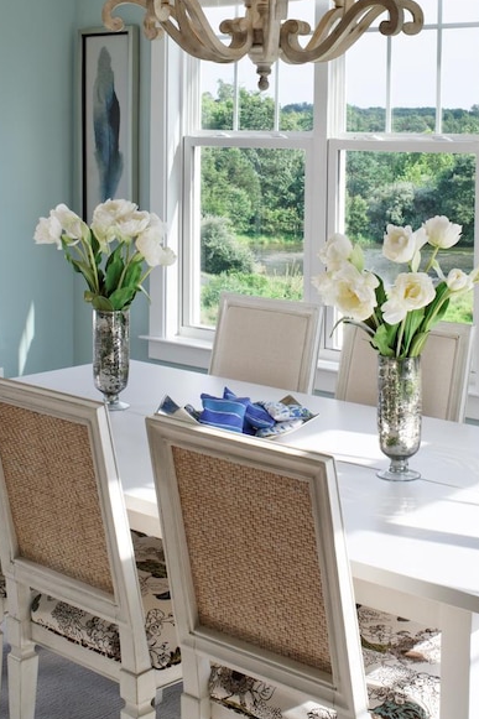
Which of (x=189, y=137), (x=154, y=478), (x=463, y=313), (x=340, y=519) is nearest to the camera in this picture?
(x=340, y=519)

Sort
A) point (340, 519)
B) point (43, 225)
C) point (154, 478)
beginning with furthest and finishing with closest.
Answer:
point (43, 225)
point (154, 478)
point (340, 519)

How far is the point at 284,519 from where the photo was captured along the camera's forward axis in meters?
2.10

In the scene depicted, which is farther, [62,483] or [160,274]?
[160,274]

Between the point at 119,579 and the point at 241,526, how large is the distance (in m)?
0.41

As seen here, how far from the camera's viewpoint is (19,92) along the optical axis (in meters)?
5.36

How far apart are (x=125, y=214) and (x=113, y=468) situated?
110 centimetres

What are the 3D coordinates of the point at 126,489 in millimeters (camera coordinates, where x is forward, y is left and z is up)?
(2629, 248, -286)

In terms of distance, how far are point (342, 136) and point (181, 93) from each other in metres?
0.93

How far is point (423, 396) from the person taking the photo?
345 centimetres

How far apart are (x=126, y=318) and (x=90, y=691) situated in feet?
3.44

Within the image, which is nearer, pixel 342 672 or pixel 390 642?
pixel 342 672

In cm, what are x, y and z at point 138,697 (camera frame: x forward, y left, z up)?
(251, 21, -71)

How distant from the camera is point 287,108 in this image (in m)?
4.87

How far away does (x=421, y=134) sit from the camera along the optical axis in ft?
14.5

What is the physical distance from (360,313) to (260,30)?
685mm

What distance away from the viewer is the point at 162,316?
536 centimetres

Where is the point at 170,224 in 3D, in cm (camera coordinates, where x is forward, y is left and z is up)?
(529, 31, 61)

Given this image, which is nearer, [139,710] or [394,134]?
[139,710]

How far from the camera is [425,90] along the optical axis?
4399 millimetres

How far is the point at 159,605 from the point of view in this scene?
2.67 metres

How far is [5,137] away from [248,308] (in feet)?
6.37

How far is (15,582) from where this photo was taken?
281 cm
